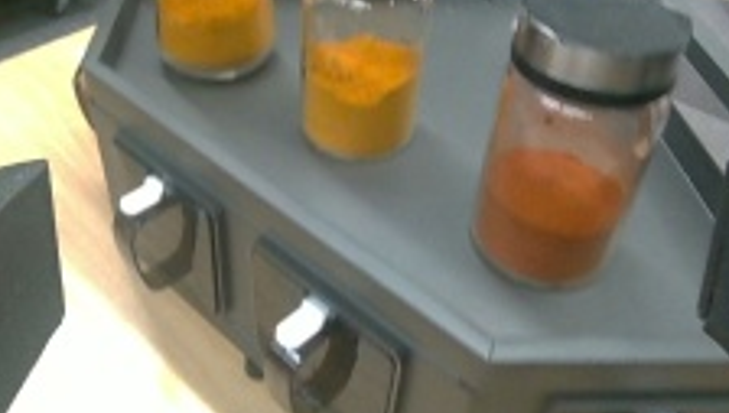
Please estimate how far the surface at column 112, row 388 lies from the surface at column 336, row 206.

Approximately 0.168 m.

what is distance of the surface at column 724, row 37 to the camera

The camera is 2.149 m from the surface at column 724, row 37.

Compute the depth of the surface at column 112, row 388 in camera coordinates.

0.383 m from the camera.

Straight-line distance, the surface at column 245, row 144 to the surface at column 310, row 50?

Estimated: 0.060 m.

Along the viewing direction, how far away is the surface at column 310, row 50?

It's roughly 0.327 m from the lens.

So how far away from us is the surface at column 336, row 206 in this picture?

Maybe 0.324 m.

